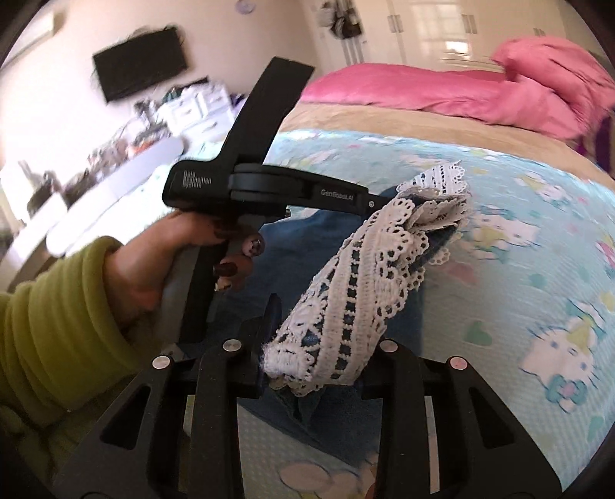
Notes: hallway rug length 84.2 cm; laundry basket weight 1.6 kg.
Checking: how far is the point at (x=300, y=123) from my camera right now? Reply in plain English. The distance from the camera to the point at (x=300, y=123) is 80.5 cm.
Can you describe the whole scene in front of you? I'm in a bedroom, above a bed with a light-blue sheet printed with cartoon characters and a bunched pink cover at the far end. A dark blue cloth item with white lacy trim is between my black gripper fingers, and a hand in a yellow-green sleeve is at the left. White cabinets and a dark screen on the wall are in the background.
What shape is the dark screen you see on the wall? Rectangular.
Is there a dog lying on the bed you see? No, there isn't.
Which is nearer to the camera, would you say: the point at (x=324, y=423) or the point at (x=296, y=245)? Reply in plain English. Weighing the point at (x=324, y=423) against the point at (x=296, y=245) for camera distance, the nearer is the point at (x=324, y=423).
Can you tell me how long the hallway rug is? The hallway rug is 84.2 cm long.
